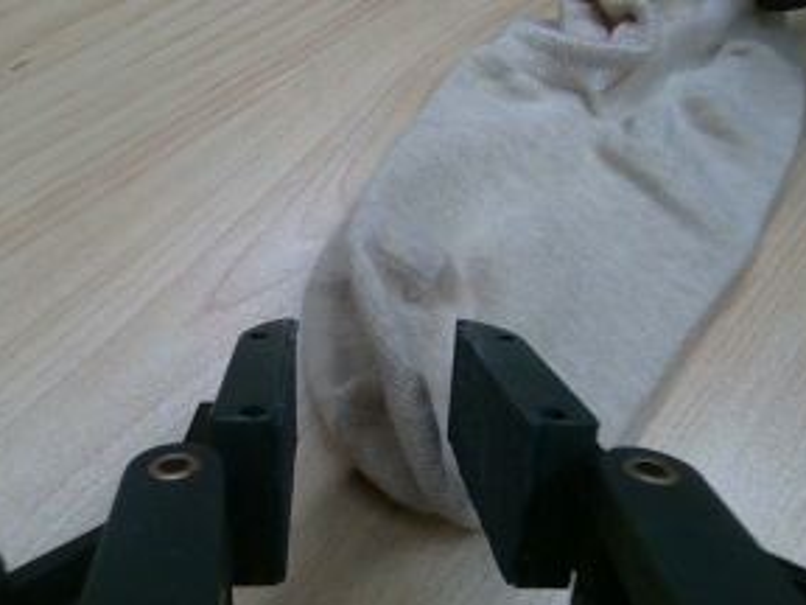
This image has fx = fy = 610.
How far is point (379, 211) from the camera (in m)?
0.115
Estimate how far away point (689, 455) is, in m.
0.132
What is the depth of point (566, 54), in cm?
16.1
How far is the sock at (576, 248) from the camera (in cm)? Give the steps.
Real size ≈ 8.1 cm
Endpoints: (410, 132), (694, 332)
Size in pixels = √((694 - 410)² + (332 - 132)²) = 347 px
Depth = focal length · real size / size in pixels = 610 · 8.1 / 347 = 14.2 cm
